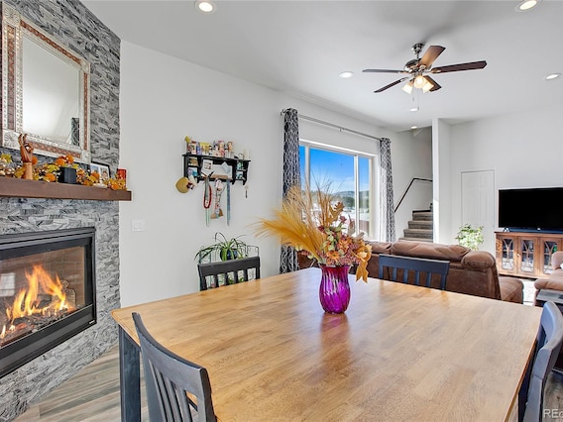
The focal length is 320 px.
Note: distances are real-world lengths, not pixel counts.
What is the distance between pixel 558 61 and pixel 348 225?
3846 mm

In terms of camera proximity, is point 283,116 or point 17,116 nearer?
point 17,116

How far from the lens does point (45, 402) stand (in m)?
2.10

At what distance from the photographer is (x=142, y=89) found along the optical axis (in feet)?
10.4

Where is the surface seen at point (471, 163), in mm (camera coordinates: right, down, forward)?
(3728, -923, 6144)

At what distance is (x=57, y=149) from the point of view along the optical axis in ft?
7.67

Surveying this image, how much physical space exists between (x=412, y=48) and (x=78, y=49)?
2.98 meters

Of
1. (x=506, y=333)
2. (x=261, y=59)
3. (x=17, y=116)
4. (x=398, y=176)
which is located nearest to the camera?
(x=506, y=333)

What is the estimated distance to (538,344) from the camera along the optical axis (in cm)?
111

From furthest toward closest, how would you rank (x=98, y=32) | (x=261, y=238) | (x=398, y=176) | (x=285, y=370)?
(x=398, y=176), (x=261, y=238), (x=98, y=32), (x=285, y=370)

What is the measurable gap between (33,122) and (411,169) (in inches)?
275

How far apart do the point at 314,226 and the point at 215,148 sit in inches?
100

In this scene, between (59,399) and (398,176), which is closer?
(59,399)

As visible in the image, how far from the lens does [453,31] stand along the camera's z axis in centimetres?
286

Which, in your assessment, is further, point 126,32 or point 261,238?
point 261,238

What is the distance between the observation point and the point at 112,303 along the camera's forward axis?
290cm

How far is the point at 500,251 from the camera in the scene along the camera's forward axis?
5415 millimetres

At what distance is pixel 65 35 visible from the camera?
8.01ft

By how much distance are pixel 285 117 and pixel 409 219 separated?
4.27 meters

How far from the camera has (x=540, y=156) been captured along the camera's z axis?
536 centimetres

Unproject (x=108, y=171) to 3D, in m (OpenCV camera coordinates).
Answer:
(-1.51, -0.34, 2.83)

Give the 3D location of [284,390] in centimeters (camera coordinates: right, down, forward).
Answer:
(1, 49, 87)

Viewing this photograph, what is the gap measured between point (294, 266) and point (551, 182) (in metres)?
4.63
